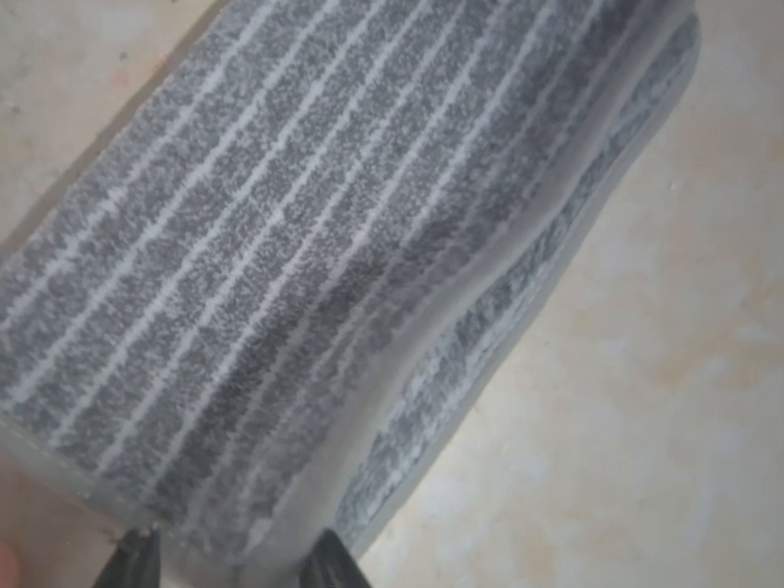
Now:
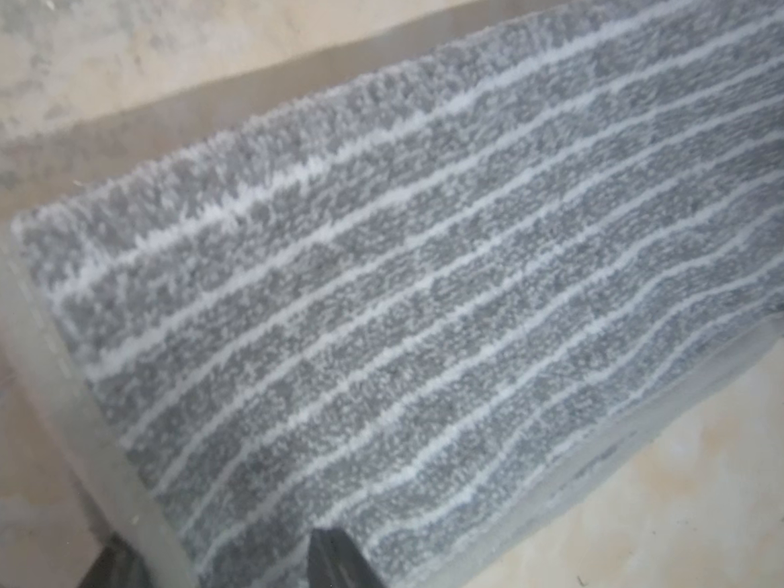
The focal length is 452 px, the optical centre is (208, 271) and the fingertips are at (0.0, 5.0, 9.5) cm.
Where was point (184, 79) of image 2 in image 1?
[45, 6]
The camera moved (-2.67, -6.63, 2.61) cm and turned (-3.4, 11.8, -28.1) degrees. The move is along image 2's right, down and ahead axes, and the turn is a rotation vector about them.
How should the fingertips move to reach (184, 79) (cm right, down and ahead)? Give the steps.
Same point in image 1: (45, 6)
Lens distortion: small
Corrected for the turn = (45, 6) rotated by (3.4, -11.8, 28.1) degrees = (100, -126)
Disparity in y = -126 - 79 = -205 px
Pixels from centre = -126 - 271 = -397 px
Depth = (focal length * move down - pixels from centre * move ahead) / disparity = (452 * (-6.63) - (-397) * 2.61) / (-205) = (-2996.76 - (-1036.17)) / (-205) = -1960.59 / (-205) = 9.6 cm
Right of the camera ≈ -0.5 cm
Down from the camera ≈ -3.8 cm
From the fingertips = (right, down, depth) - fingertips = (-0.5, -3.8, 9.6) - (0.0, 5.0, 9.5) = (-0.5, -8.8, 0.1) cm
Between the fingers? no
